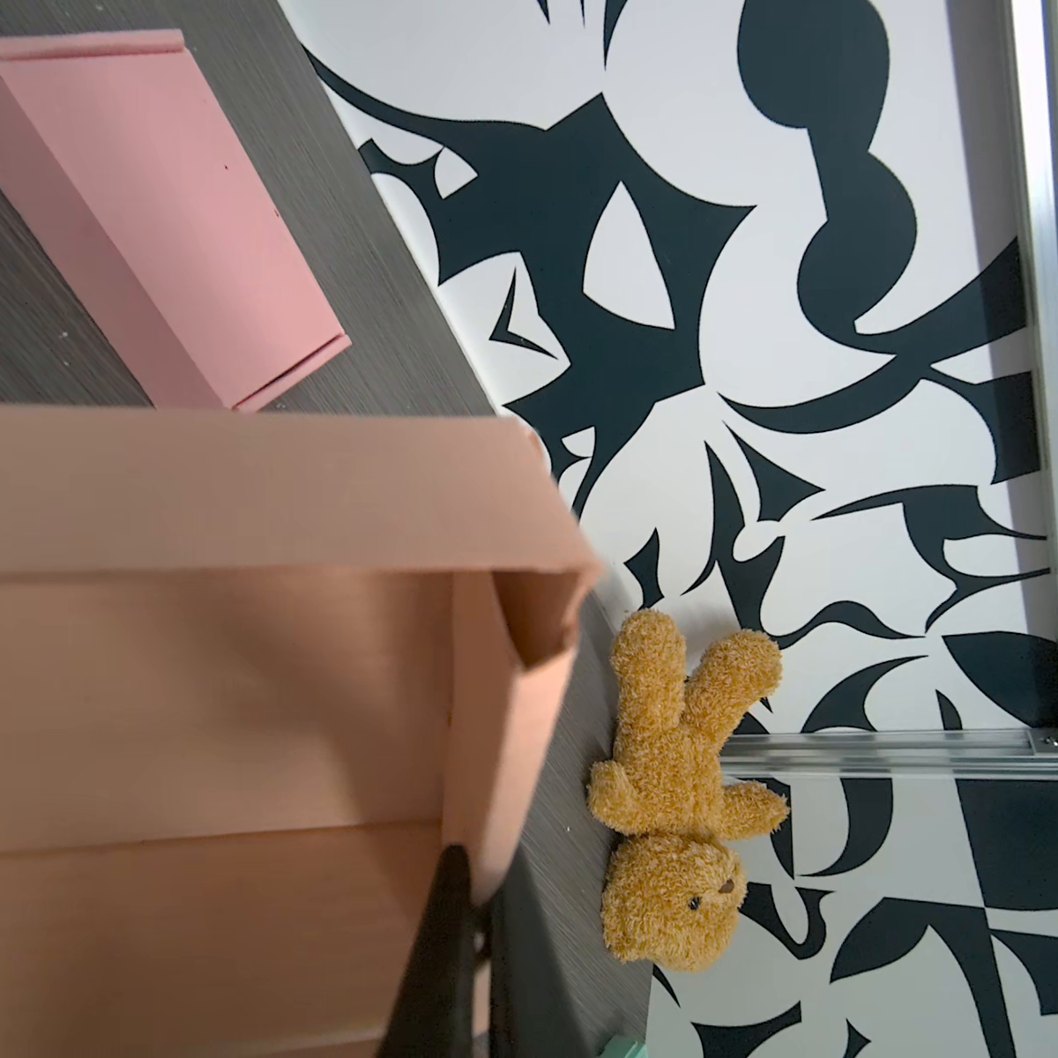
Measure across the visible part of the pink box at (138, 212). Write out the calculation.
Real span ≈ 10.9 cm
Edges: (60, 269), (238, 141)
Span in the image = √((238 − 60)² + (269 − 141)²) = 219 px
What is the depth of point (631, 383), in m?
0.553
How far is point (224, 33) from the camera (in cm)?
37.6
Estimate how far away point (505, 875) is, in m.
0.081
